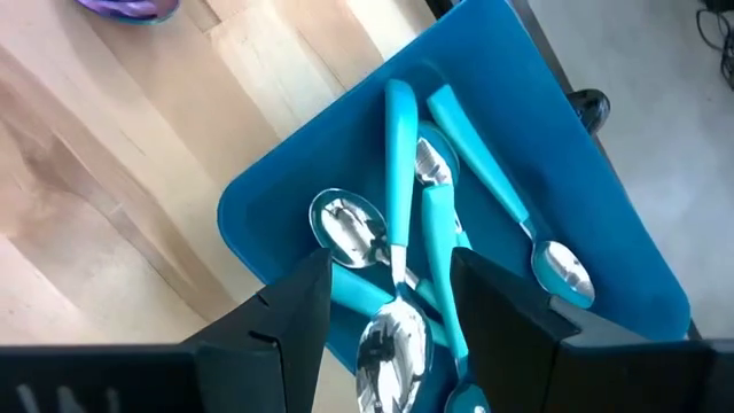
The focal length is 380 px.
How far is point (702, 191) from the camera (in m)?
1.846
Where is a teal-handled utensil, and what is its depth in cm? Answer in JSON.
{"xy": [358, 294], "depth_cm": 21.6}
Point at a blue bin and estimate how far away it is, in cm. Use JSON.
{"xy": [475, 53], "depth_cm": 23.0}
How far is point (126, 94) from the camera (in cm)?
19.0
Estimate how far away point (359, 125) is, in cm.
23.3
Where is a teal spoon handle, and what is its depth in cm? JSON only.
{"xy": [452, 119], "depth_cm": 23.6}
